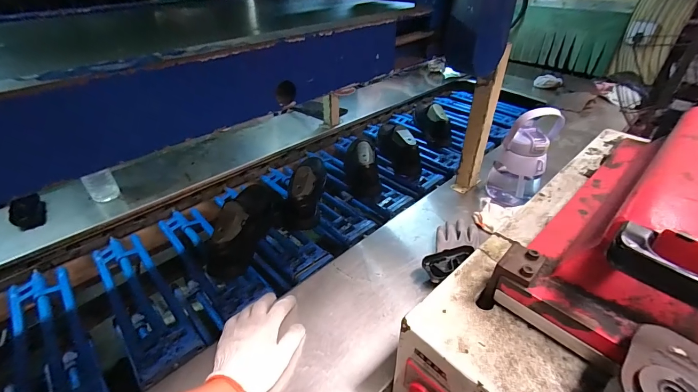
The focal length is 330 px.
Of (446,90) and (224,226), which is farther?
(446,90)

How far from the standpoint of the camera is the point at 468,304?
383 millimetres

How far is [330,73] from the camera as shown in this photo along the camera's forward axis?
1.402ft

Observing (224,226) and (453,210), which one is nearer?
(224,226)

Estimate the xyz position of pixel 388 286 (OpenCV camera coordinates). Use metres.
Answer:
(0.072, 0.164, 0.598)

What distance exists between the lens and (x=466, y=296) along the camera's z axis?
0.392 m

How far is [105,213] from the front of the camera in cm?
83.6

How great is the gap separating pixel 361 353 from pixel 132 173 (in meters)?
0.796

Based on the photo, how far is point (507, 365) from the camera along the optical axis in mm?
325

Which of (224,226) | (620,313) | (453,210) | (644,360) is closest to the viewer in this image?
(644,360)

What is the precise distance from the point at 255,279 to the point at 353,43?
457 millimetres

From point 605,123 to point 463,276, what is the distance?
109.9cm

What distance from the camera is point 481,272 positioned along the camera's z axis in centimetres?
42.3

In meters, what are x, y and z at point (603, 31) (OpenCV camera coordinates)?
(1.181, -0.763, 1.539)

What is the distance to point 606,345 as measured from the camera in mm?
299

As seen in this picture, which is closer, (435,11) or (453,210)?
(435,11)

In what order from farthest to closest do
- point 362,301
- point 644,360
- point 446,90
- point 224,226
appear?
point 446,90 > point 224,226 > point 362,301 > point 644,360

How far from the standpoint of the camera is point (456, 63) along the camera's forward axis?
21.74 inches

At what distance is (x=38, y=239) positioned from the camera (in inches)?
28.64

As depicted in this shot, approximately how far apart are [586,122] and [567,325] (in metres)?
1.119

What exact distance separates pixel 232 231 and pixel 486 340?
1.580 feet

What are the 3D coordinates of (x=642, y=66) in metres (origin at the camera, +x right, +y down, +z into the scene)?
(1.244, -0.551, 1.409)

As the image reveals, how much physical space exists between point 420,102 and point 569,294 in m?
1.167
